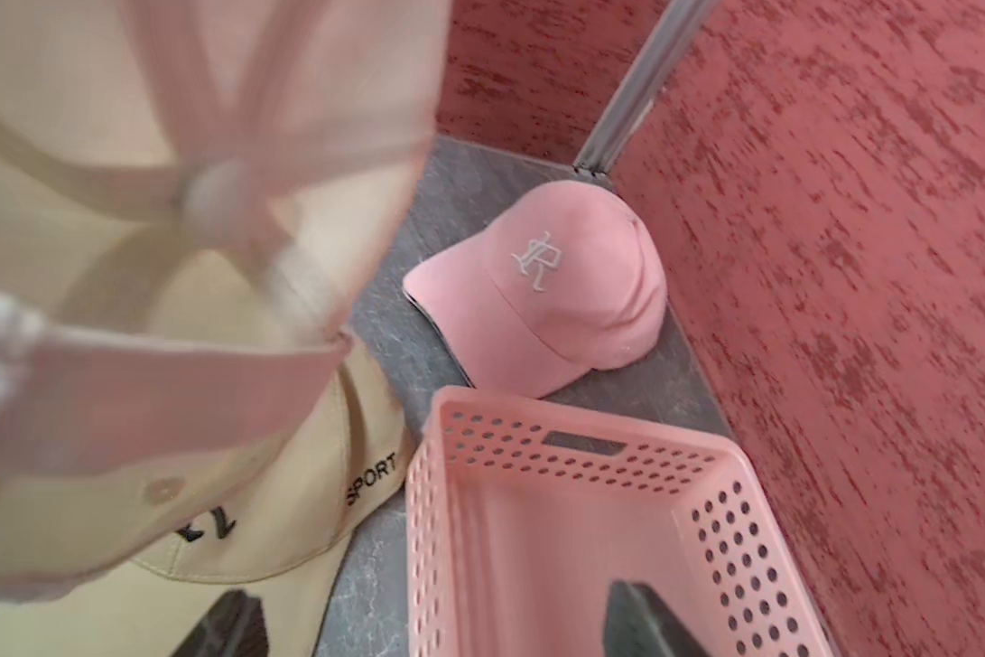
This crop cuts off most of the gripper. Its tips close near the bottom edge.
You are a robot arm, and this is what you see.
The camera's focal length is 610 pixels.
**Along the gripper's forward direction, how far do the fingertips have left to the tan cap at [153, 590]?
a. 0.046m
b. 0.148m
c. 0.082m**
b

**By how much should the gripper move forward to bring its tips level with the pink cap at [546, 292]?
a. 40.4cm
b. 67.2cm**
a

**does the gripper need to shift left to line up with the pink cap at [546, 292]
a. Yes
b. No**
b

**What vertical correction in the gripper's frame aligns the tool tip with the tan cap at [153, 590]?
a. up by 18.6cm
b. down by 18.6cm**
b

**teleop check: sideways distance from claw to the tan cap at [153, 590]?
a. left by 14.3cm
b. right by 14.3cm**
a

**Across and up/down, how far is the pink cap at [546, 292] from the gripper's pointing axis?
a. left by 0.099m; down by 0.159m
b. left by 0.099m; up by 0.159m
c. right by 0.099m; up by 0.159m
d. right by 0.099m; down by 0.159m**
d

